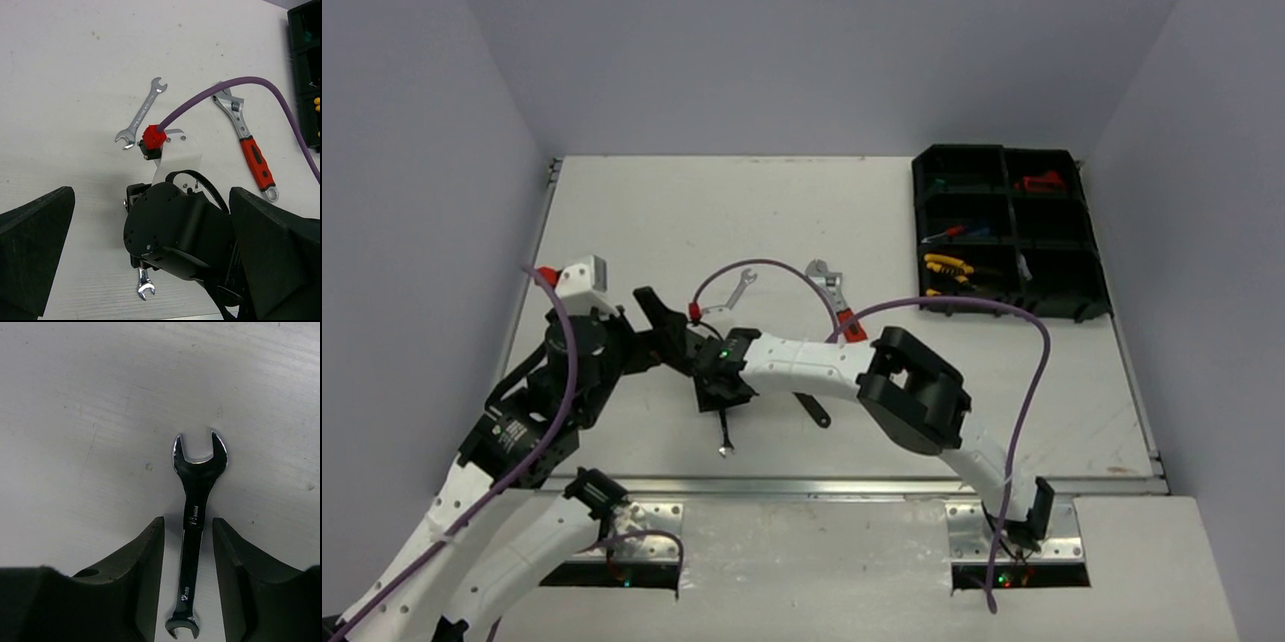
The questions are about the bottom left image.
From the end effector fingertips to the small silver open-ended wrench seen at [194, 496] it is 1.9 cm.
